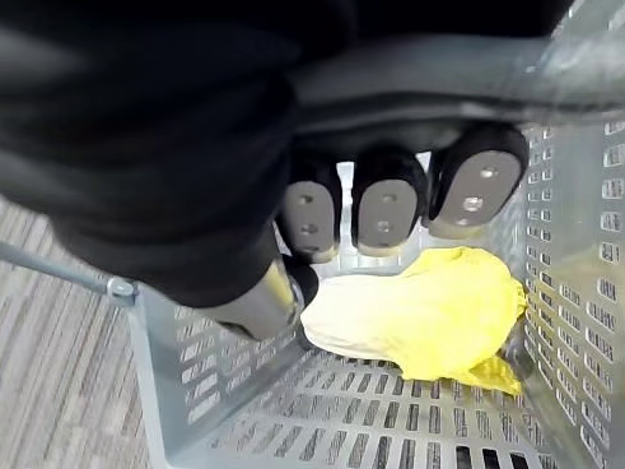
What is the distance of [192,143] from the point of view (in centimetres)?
5.4

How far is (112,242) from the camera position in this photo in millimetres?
66

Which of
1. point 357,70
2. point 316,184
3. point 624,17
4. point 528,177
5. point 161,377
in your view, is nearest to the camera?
point 357,70

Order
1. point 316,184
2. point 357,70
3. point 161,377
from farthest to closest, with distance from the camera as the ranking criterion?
1. point 161,377
2. point 316,184
3. point 357,70

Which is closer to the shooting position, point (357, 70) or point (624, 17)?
point (357, 70)

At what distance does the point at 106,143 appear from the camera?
1.95 inches

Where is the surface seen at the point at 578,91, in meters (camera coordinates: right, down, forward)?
(0.043, -0.023, 0.066)

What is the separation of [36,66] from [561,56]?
75mm

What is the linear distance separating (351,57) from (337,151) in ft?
0.093

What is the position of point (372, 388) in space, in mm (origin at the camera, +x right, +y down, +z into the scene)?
(53, 135, 328)

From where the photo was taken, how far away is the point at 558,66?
66 mm

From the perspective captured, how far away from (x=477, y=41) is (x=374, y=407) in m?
0.281

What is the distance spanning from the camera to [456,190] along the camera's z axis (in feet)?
0.312

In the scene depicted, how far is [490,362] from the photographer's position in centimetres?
33.4

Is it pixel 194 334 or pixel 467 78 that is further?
pixel 194 334

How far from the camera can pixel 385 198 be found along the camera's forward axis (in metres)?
0.097

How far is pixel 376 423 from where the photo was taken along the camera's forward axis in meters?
0.270

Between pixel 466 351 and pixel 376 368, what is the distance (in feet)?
0.280

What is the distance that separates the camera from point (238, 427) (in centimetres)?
28.2

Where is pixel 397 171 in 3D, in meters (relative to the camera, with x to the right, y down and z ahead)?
(0.020, -0.015, 0.093)

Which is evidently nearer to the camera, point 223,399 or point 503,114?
point 503,114

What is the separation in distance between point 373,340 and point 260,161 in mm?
325

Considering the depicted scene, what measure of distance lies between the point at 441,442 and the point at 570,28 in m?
0.252
